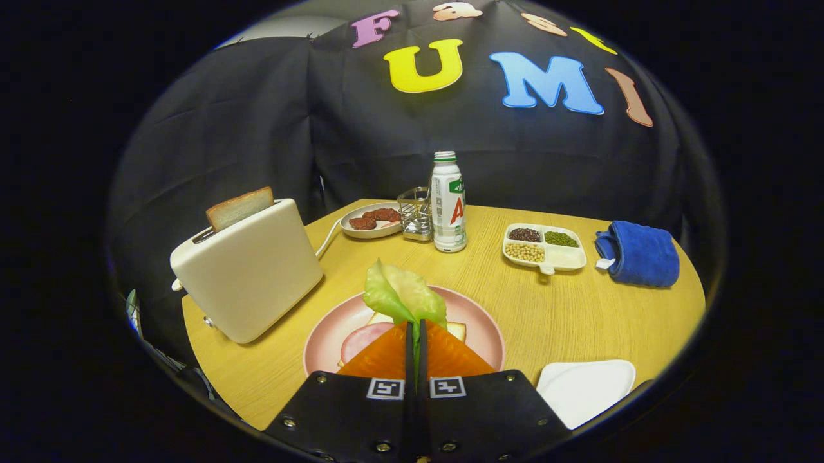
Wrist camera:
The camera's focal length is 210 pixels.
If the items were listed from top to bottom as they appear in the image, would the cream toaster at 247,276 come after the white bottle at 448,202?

yes

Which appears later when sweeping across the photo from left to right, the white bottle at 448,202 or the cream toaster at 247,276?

the white bottle

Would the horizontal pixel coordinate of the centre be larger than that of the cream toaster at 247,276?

yes

